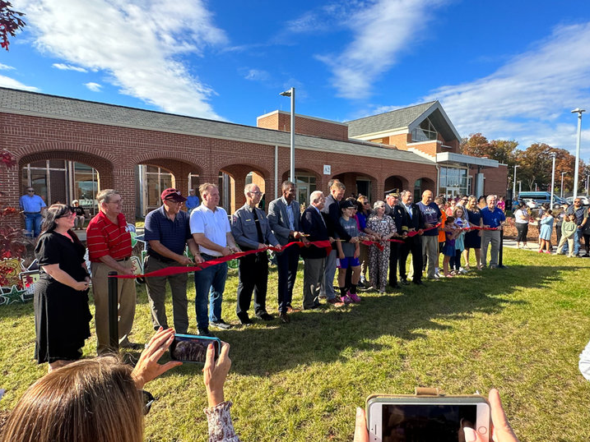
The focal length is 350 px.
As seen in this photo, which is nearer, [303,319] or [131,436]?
[131,436]

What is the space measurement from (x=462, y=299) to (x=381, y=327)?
231 cm

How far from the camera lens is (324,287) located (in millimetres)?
6385

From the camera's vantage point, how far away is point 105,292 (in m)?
4.12

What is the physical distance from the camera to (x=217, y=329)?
4989 mm

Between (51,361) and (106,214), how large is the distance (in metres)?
1.57

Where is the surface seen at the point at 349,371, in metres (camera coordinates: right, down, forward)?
(0.60, 1.64, 3.74)

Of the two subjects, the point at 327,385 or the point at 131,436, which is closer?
the point at 131,436

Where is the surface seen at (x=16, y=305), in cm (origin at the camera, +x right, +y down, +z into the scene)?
(-484, 147, 625)

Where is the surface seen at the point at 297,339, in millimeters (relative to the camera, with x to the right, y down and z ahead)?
(46, 1576, 4592)

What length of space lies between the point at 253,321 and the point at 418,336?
2394 mm

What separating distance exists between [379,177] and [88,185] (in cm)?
1881

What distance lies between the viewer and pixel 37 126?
12274mm

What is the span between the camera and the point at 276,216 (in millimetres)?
5567

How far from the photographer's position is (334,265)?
20.2 feet

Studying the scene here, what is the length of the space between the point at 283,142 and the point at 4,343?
643 inches

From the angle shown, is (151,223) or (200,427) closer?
(200,427)

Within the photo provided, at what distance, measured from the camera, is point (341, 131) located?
101 feet

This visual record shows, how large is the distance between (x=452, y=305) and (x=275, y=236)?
11.0 ft

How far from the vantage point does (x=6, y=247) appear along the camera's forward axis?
2774 millimetres

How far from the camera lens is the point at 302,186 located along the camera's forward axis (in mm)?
23542

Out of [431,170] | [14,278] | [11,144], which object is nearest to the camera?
[14,278]

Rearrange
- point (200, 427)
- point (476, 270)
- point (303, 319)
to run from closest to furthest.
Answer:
1. point (200, 427)
2. point (303, 319)
3. point (476, 270)
